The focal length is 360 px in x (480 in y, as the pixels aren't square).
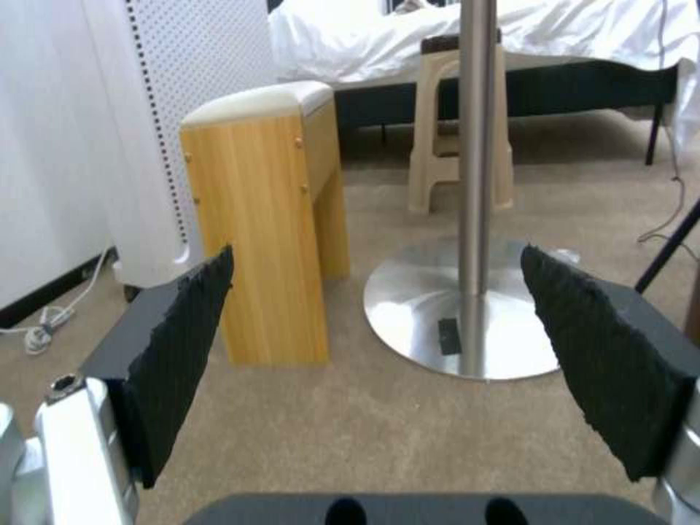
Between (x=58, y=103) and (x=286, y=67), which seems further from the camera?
(x=286, y=67)

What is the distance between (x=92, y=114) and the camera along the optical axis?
0.874 m

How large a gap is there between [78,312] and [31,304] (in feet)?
0.560

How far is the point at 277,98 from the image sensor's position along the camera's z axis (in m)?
0.636

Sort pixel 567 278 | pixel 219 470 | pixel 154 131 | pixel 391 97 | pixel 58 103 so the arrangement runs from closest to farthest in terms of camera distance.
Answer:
pixel 567 278
pixel 219 470
pixel 154 131
pixel 58 103
pixel 391 97

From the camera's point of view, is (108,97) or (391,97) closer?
(108,97)

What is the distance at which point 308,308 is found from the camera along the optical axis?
0.716 m

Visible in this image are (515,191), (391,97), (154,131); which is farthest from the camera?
(391,97)

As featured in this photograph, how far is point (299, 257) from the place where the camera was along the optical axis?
0.683 meters

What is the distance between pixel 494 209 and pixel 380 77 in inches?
32.27

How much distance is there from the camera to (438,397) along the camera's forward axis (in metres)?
0.650

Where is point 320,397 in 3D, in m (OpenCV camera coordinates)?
(-0.060, 0.199, 0.685)

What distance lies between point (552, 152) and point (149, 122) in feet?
5.720

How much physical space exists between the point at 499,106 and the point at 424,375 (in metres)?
0.865

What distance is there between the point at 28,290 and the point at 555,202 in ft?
5.773

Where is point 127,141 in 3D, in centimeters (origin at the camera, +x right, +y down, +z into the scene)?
(-54.6, -21.9, 85.3)

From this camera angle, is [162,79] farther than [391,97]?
No

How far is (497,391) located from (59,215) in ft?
4.474

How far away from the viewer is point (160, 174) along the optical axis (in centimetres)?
85.1

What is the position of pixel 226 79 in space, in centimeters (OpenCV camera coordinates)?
(-35.7, -38.9, 100.2)

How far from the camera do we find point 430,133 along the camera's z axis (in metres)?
1.278

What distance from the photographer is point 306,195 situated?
25.31 inches

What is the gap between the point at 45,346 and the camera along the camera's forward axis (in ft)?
3.041
